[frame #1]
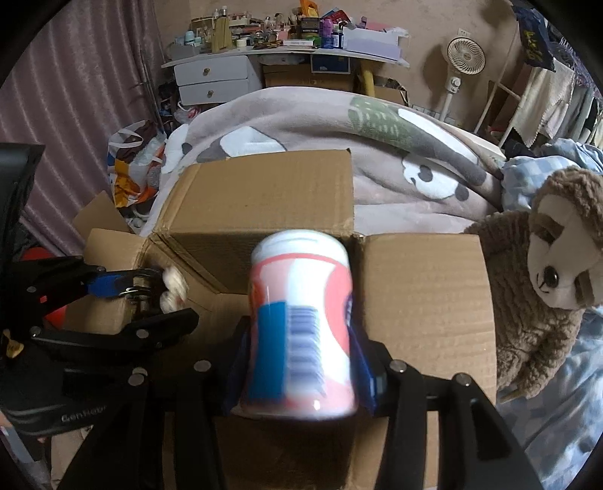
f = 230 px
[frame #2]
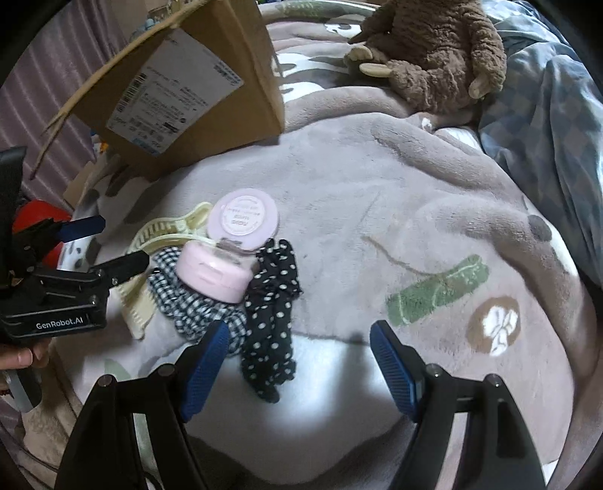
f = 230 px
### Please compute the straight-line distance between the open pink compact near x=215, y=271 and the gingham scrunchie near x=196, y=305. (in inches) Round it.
1

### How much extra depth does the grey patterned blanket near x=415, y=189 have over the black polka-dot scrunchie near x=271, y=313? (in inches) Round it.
1

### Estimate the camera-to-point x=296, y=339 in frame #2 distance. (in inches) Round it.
5

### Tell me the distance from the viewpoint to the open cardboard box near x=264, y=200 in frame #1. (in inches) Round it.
7

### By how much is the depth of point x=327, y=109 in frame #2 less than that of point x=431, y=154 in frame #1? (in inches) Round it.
7

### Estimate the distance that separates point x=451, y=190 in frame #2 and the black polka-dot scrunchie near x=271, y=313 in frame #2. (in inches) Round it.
6

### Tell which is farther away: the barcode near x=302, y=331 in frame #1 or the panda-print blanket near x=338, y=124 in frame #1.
panda-print blanket

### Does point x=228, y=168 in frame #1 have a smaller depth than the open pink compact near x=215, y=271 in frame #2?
Nope.

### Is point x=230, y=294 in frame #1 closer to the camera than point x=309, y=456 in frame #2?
Nope.

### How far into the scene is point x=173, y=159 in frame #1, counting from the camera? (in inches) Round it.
17

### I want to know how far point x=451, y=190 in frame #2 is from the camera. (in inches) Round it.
6

